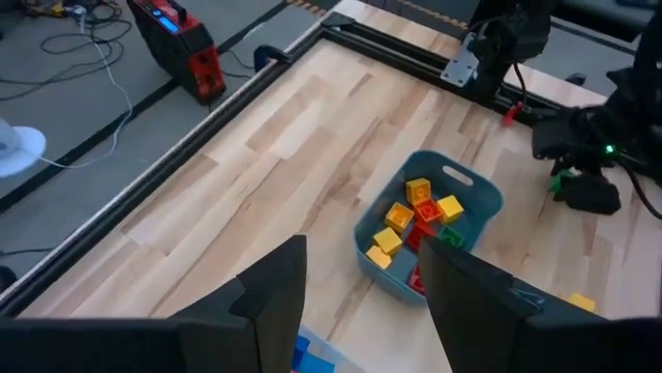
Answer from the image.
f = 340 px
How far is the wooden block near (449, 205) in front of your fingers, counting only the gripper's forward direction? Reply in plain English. The remaining forward travel before the fingers are even with the wooden block near (449, 205) is 0.369 meters.
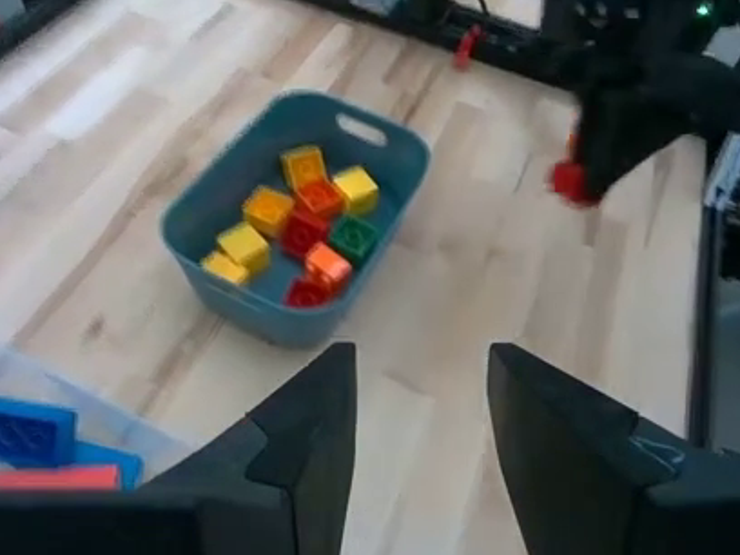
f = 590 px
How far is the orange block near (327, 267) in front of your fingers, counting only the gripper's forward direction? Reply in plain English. The remaining forward travel before the fingers are even with the orange block near (327, 267) is 0.336 meters.
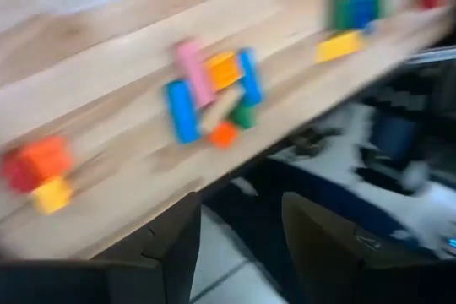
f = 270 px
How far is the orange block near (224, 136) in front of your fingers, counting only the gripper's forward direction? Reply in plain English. The remaining forward travel before the fingers are even with the orange block near (224, 136) is 0.251 meters.
